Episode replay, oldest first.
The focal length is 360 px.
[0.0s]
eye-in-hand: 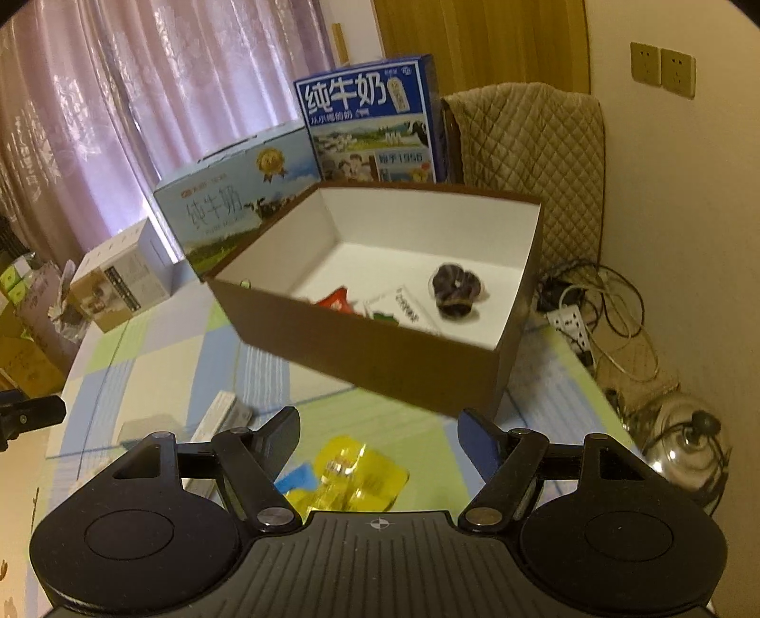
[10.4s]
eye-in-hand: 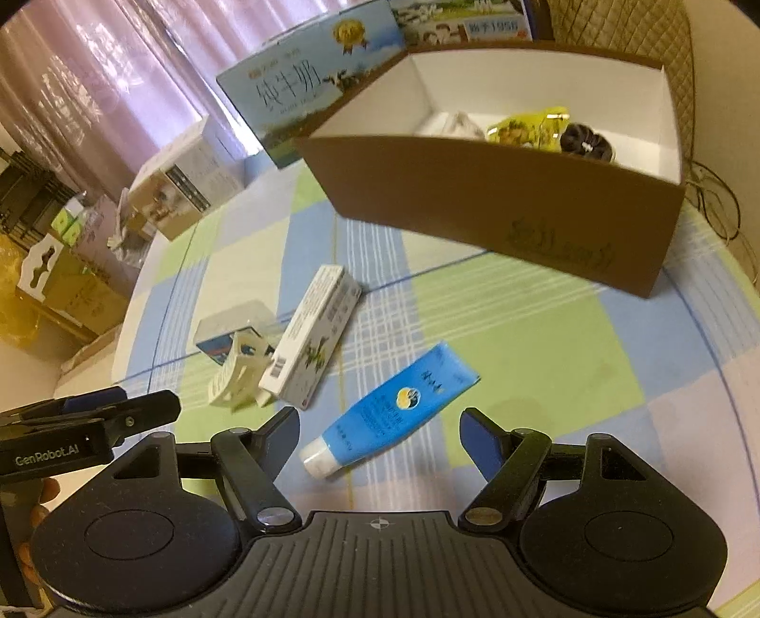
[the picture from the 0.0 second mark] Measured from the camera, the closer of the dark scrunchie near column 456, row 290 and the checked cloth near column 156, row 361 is the dark scrunchie.
